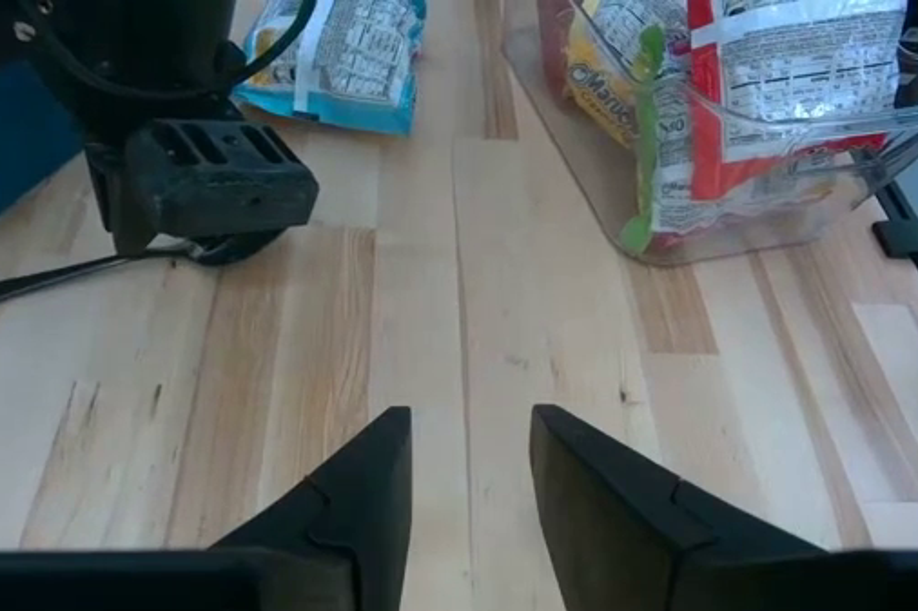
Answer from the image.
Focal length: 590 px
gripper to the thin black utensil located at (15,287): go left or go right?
Left, that's it.
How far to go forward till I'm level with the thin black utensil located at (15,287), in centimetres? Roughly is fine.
18 centimetres ahead.
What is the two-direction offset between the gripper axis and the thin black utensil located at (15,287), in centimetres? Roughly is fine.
Move 21 centimetres to the left and 2 centimetres down.
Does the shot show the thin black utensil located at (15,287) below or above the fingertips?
In the shot, the thin black utensil located at (15,287) is above the fingertips.
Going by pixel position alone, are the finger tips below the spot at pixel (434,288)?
Yes.
